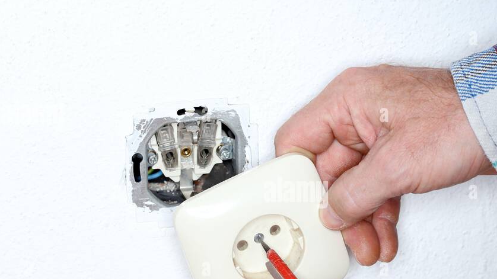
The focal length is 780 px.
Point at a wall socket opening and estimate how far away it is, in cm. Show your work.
Location: (187, 150)
Endpoints: (127, 177), (254, 124)
Size in pixels = √((254 − 127)² + (177 − 124)²) = 138 px
Actual size ≈ 7.7 cm
Distance from the camera = focal length × actual size / size in pixels = 780 × 7.7 / 138 = 43.5 cm
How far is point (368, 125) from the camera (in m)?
0.45
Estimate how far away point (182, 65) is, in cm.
43.4
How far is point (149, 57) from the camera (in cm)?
43.2
